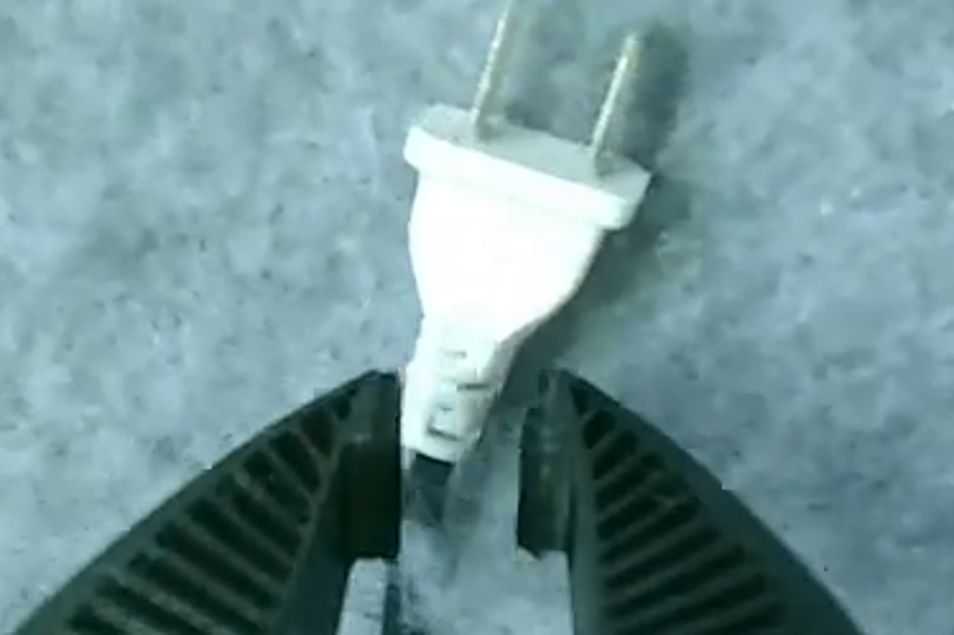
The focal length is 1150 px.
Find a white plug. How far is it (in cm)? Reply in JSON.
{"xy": [516, 205], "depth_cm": 11.5}
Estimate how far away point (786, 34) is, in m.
0.115
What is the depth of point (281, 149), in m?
0.131
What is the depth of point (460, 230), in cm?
11.8
